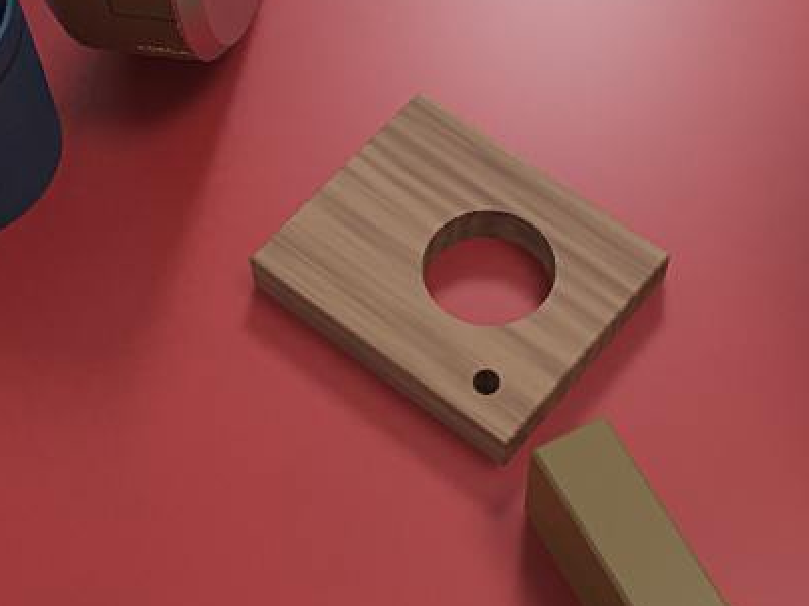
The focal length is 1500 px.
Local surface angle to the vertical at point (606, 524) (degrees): 90
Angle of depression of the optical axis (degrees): 60
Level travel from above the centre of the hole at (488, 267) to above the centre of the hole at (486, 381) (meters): 0.03
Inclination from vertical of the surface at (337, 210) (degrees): 90
